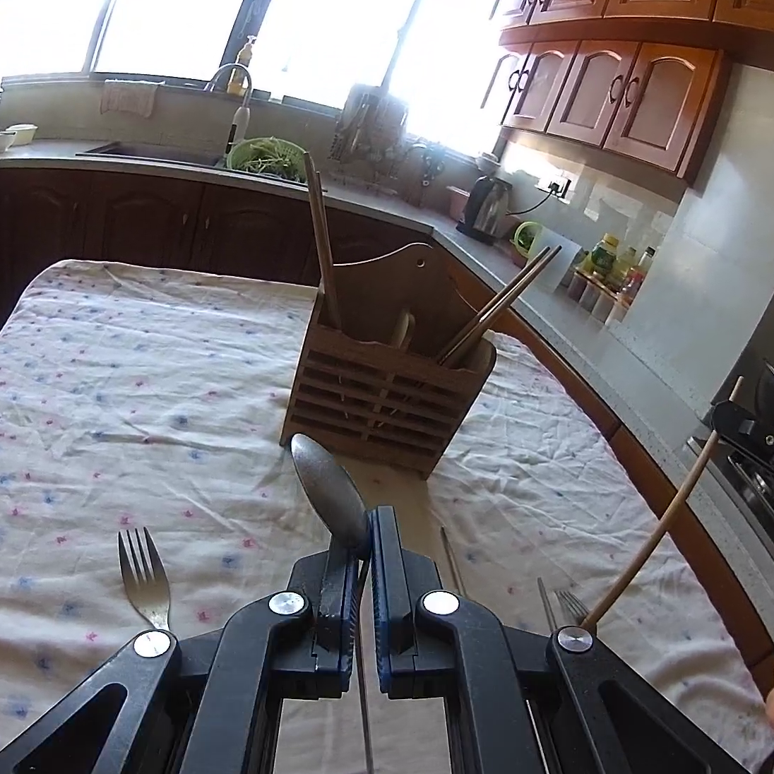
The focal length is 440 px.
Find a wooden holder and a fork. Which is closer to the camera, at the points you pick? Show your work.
Wooden holder: pixel (381, 402), depth: about 34.4 cm
Fork: pixel (146, 580), depth: about 22.6 cm
Comparison: 22.6 < 34.4
Answer: fork
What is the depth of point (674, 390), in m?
0.787
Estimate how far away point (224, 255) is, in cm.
120.1
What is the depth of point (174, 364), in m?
0.403
